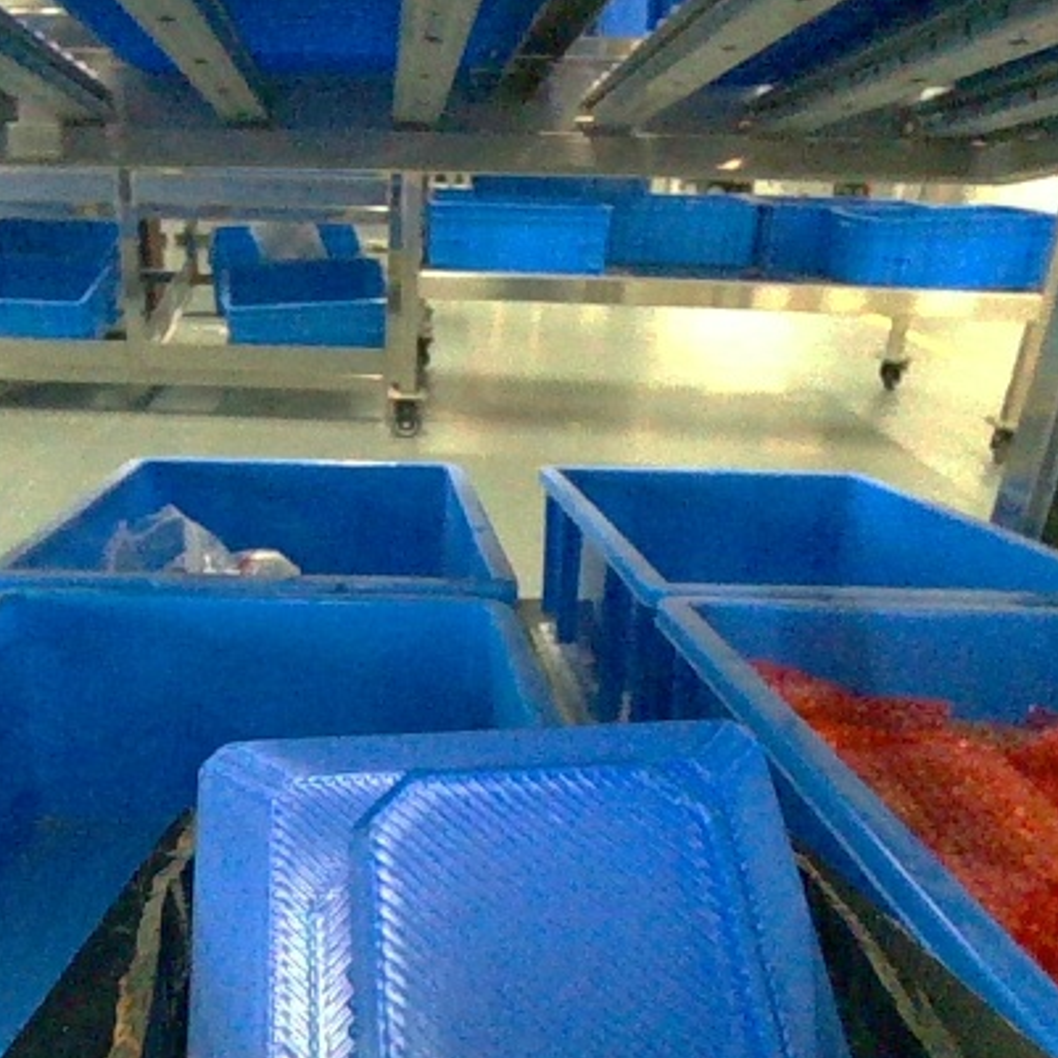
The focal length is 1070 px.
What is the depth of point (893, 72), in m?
0.68
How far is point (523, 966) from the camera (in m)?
0.07
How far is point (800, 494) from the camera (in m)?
1.12
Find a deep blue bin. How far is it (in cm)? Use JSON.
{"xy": [518, 980], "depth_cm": 6.5}
